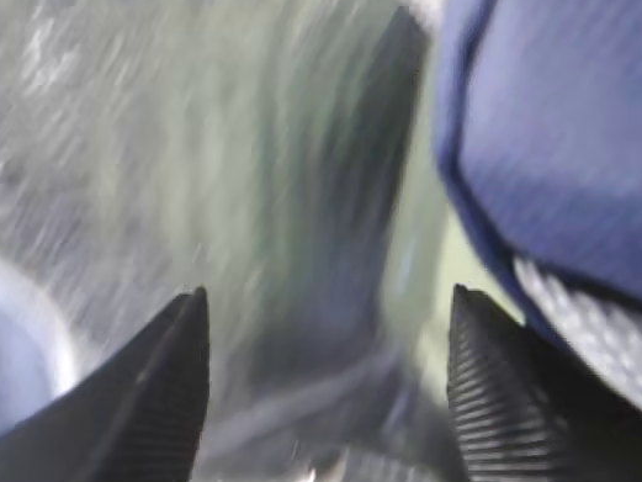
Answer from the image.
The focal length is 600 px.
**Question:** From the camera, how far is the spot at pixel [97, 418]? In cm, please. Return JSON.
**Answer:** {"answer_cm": 7.6}

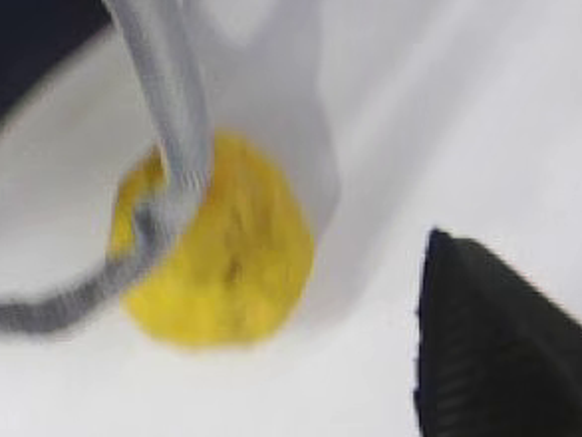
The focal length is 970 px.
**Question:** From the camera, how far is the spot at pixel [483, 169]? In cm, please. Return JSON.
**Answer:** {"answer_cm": 40.1}

